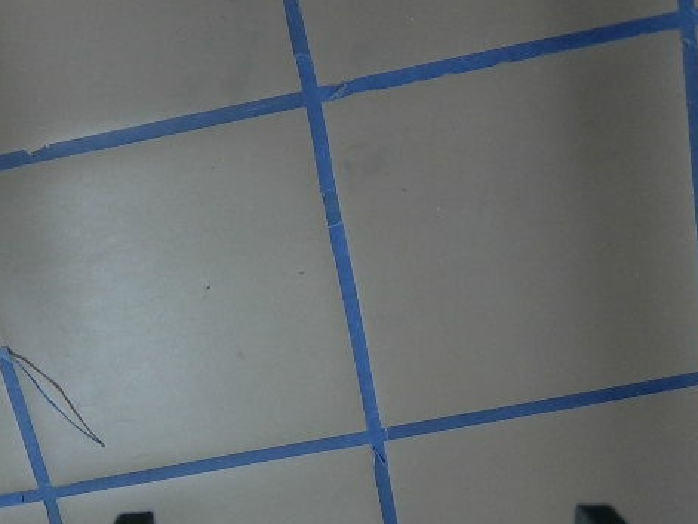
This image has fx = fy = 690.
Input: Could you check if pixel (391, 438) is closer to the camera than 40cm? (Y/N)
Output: N
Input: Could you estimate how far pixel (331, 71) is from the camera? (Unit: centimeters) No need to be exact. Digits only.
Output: 44
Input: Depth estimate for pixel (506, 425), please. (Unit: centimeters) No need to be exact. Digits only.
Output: 50
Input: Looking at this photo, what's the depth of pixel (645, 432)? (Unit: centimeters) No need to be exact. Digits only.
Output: 50
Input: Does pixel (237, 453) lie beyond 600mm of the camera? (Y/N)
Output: N
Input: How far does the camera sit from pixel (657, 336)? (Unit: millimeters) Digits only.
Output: 486
